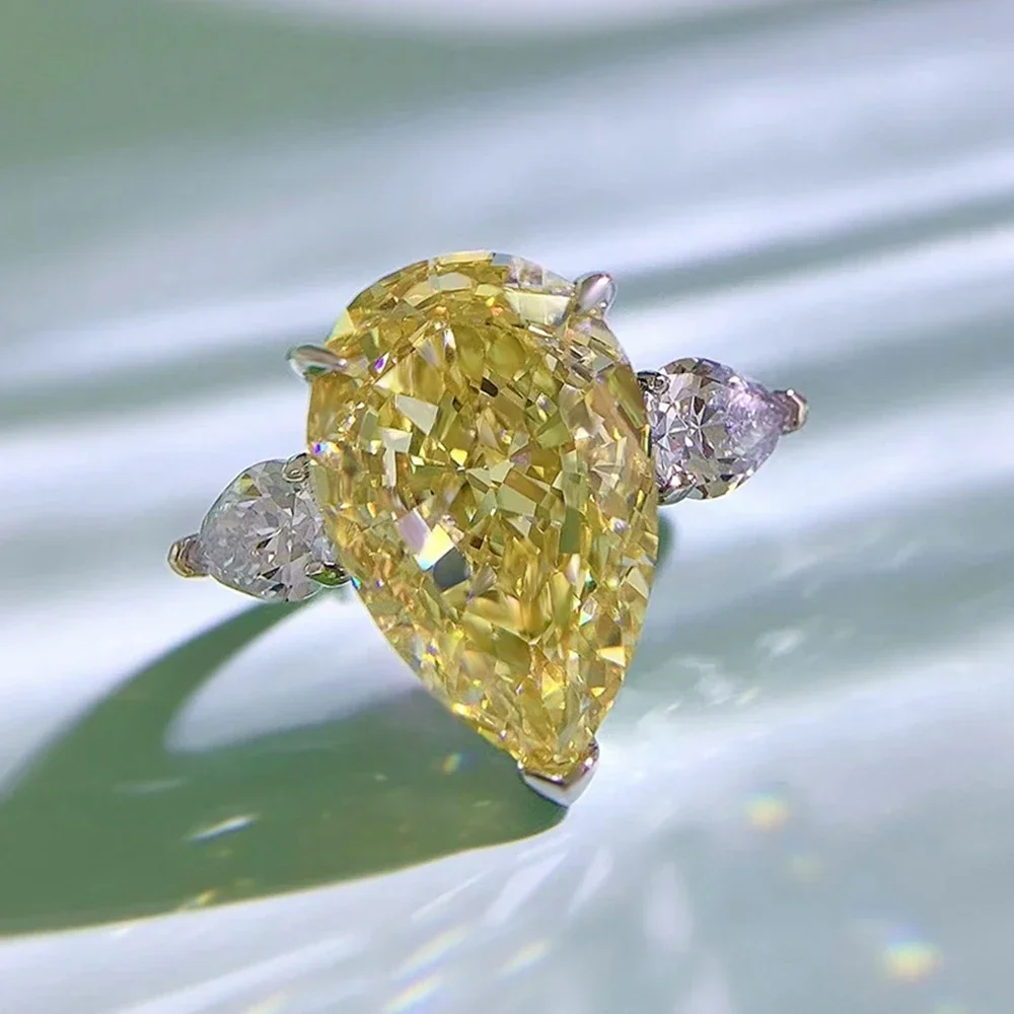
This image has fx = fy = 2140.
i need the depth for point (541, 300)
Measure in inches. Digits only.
2.7

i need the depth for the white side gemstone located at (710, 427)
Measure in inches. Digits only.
2.9

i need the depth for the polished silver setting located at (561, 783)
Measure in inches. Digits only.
2.7

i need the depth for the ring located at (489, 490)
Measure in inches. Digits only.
2.6

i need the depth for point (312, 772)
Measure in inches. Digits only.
2.8

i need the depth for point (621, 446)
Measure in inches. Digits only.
2.7

